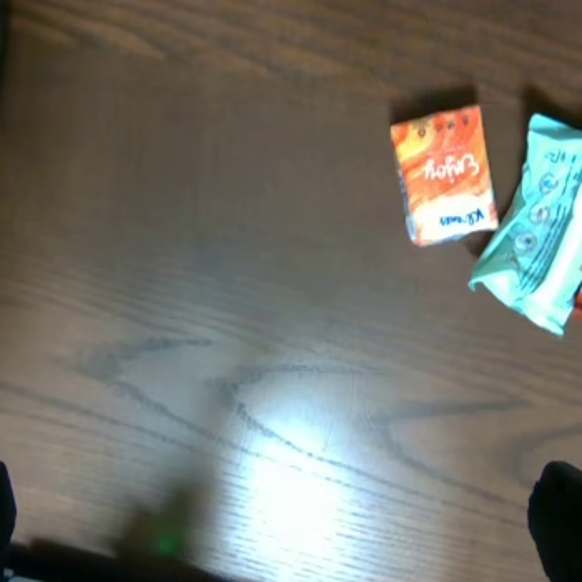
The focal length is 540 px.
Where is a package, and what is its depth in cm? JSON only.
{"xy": [441, 150], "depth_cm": 31.4}
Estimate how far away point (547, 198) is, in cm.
33.0
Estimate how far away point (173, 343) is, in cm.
38.7
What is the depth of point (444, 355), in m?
0.371
